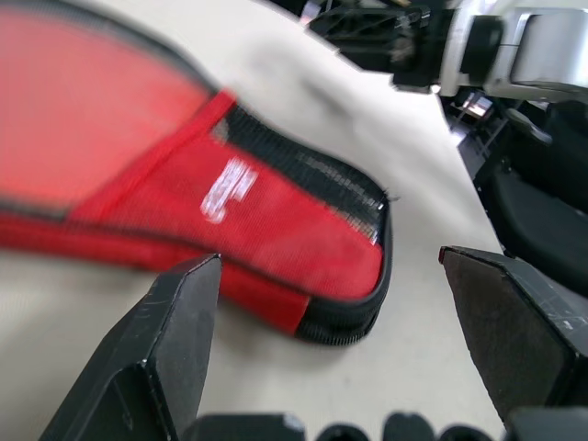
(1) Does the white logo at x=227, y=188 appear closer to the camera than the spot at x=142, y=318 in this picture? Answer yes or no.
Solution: No
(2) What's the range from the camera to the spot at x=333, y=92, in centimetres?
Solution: 35.6 centimetres from the camera.
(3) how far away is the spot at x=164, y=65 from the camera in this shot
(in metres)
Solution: Around 0.221 metres.
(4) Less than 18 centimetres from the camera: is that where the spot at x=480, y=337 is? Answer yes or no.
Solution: Yes
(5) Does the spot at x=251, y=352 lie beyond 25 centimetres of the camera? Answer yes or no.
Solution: No
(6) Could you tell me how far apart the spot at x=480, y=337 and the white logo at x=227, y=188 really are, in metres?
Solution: ~0.112 metres
